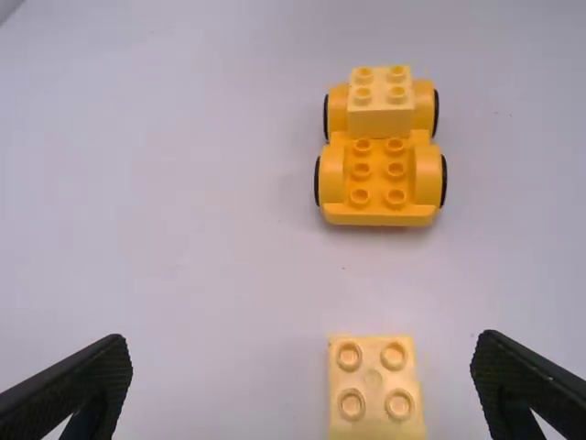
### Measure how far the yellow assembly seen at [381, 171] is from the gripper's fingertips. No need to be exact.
roughly 4 inches

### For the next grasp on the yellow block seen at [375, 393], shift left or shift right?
right

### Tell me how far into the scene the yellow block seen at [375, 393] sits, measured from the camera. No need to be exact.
roughly 5 inches

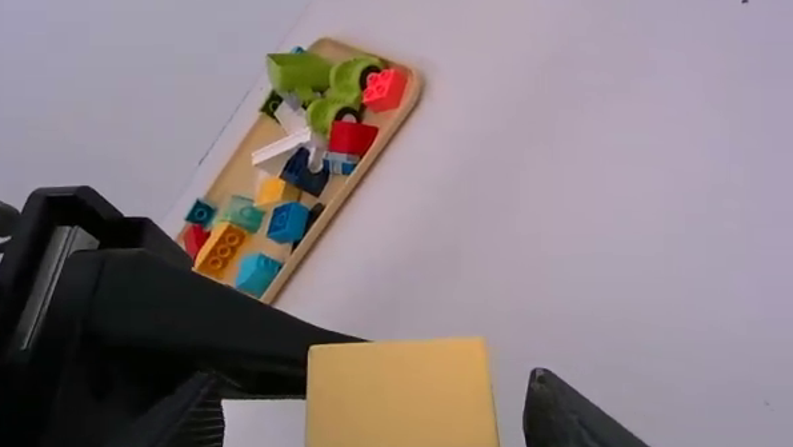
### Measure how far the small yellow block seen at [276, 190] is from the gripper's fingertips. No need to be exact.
roughly 18 inches

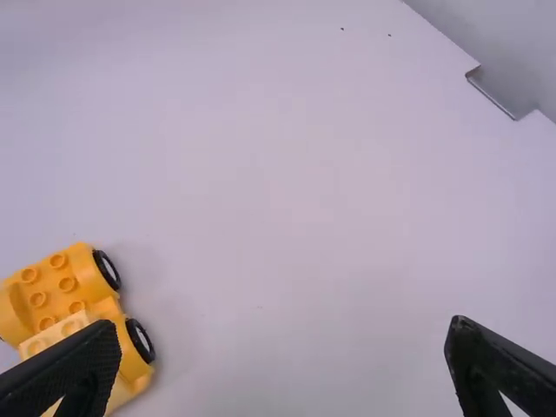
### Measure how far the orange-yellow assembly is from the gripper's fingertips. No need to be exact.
roughly 6 inches

